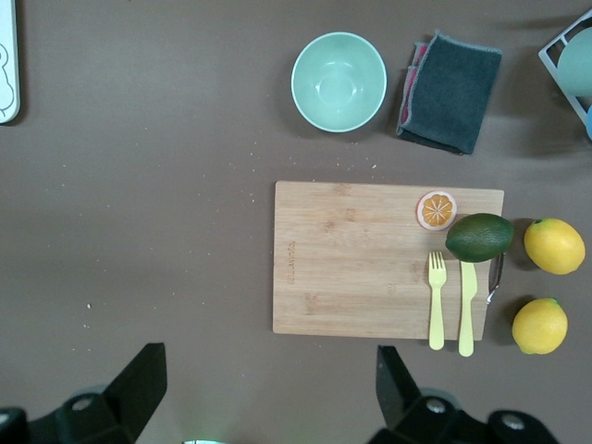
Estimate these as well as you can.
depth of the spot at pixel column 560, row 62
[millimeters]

Roughly 429 mm.

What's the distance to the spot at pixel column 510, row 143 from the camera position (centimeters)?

The depth is 50.6 cm.

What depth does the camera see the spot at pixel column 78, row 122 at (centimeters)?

Its depth is about 51.7 cm.

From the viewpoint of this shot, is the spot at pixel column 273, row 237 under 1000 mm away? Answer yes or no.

yes

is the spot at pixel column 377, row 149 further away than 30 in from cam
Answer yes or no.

no

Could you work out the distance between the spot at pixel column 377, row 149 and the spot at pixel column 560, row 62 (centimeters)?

About 23.6 cm, straight-line.

